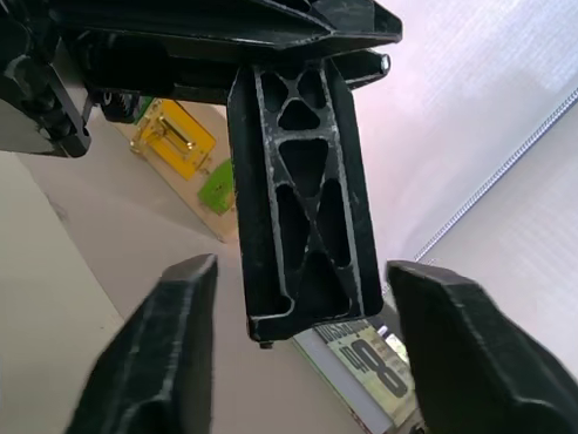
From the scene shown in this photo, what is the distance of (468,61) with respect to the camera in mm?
819

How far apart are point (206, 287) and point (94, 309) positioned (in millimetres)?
317

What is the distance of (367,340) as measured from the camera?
2.003 ft

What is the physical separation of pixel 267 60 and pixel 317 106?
0.053 ft

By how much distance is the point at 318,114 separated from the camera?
105mm

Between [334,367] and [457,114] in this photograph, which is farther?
[457,114]

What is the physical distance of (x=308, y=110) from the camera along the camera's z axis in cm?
10.5

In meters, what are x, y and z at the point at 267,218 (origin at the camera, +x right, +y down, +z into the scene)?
(-0.004, 0.000, 0.094)

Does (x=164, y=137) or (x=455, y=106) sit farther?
(x=455, y=106)

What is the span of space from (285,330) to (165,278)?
26 mm

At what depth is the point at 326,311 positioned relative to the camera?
9.3cm

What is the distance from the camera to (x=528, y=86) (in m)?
0.776

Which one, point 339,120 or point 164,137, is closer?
point 339,120

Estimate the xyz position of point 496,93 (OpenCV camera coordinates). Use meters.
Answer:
(0.356, -0.212, 0.798)

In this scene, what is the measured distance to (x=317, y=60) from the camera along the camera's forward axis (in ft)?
0.347

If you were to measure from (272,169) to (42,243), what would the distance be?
0.359 metres

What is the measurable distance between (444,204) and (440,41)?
296 mm

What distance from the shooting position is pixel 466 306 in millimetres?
74

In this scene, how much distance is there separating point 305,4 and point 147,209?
0.499m

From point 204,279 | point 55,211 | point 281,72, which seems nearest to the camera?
point 204,279

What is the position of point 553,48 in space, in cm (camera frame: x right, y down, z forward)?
(43.2, -27.5, 75.9)

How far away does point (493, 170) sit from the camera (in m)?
0.795

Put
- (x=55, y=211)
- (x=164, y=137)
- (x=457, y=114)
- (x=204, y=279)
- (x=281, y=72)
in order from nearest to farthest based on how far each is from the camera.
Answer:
(x=204, y=279)
(x=281, y=72)
(x=55, y=211)
(x=164, y=137)
(x=457, y=114)
